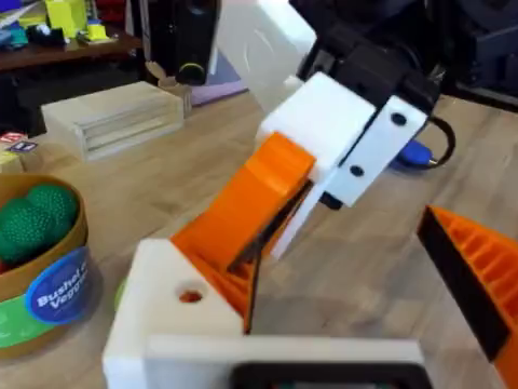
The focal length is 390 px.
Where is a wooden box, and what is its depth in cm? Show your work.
Position in the image: (100, 122)
Endpoints: (50, 136), (182, 105)
Apparent size = √((182 - 50)² + (136 - 105)²) = 136 px
Actual size ≈ 20.9 cm
Distance from the camera = focal length · actual size / apparent size = 390 · 20.9 / 136 = 59.9 cm
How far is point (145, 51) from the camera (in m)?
2.723
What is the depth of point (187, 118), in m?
0.706
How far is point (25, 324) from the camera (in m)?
0.287
